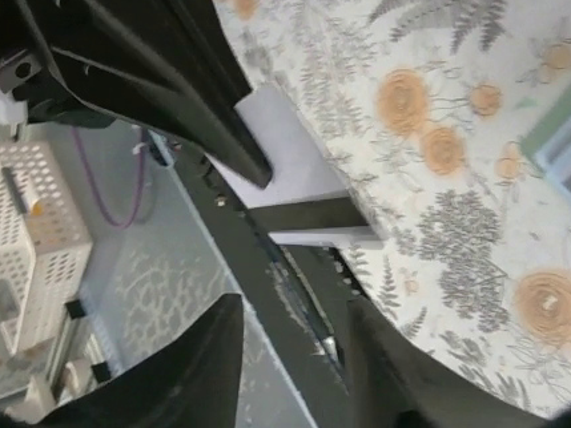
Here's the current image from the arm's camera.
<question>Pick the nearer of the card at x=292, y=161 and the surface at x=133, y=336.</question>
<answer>The card at x=292, y=161.</answer>
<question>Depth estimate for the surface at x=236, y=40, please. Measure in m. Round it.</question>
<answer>Approx. 0.47 m.</answer>
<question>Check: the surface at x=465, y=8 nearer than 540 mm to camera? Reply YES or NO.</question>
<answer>YES.</answer>
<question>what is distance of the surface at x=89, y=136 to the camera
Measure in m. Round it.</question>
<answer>Approx. 0.73 m.</answer>
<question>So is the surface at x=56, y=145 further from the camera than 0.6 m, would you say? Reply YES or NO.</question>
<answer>YES.</answer>
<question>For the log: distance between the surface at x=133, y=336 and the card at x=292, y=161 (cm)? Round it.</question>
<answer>Approx. 62 cm.</answer>
